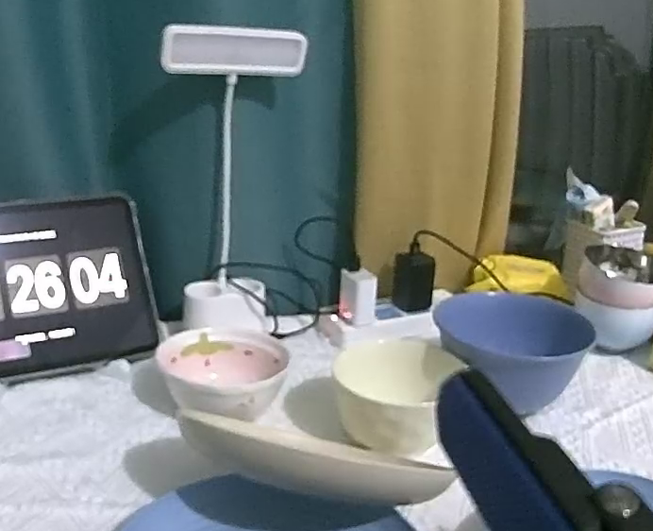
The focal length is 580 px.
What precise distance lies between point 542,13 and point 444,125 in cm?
111.8

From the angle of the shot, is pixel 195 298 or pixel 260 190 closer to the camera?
pixel 195 298

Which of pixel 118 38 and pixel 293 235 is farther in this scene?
pixel 293 235

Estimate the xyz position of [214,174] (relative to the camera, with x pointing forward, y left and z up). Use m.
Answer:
(0.627, 0.123, 0.101)

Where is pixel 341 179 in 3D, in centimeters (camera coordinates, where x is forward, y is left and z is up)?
(73.6, -2.0, 10.8)

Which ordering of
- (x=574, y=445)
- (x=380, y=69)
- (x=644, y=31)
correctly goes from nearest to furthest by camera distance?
(x=574, y=445) → (x=380, y=69) → (x=644, y=31)

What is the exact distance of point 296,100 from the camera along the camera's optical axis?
661 mm

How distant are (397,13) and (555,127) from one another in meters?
1.107

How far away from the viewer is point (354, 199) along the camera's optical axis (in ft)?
2.361

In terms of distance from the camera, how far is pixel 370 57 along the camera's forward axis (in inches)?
25.41

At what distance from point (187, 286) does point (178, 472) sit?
29.4cm

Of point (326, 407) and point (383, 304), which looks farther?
point (383, 304)

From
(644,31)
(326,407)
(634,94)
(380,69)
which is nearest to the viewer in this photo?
(326,407)

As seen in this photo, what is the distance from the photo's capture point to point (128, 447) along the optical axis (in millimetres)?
446

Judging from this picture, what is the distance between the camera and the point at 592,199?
765 mm

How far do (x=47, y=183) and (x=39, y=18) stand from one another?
18.4 cm

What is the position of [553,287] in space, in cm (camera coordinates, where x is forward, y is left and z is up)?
(72.1, -30.0, -3.3)

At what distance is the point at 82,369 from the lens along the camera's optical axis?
547 mm

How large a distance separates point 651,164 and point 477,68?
1.061 m

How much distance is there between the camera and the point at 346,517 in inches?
14.77

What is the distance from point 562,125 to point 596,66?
0.207m

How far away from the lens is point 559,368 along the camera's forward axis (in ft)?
1.550

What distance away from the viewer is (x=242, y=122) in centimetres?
62.1
